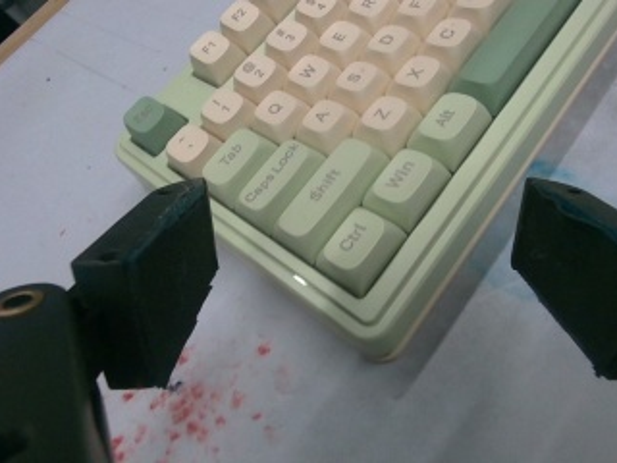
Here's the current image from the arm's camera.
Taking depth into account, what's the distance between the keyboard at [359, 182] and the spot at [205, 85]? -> 89 millimeters
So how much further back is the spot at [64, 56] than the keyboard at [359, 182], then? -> 180 millimeters
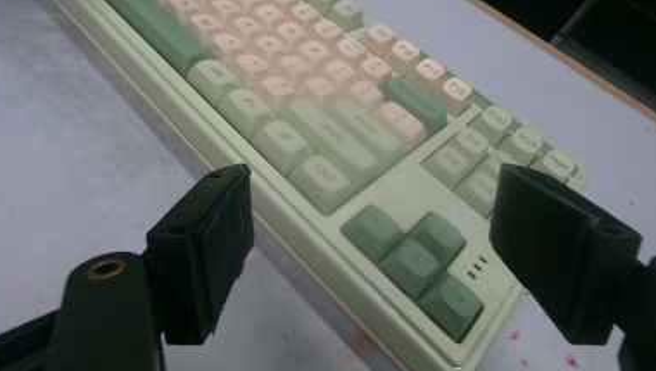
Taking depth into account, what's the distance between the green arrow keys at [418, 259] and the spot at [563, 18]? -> 1643 millimeters
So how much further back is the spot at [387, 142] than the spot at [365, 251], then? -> 30 millimeters
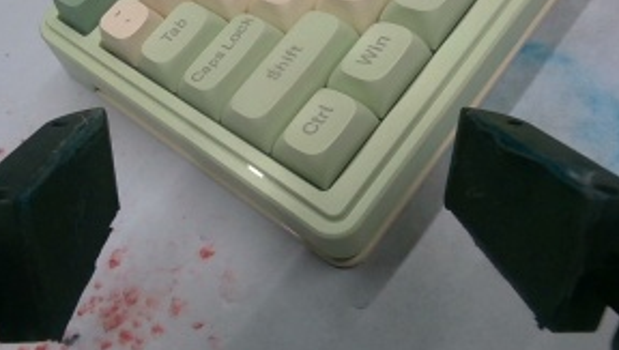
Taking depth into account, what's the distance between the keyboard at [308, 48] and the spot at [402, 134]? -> 34 millimeters
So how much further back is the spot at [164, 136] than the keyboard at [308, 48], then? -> 29 millimeters
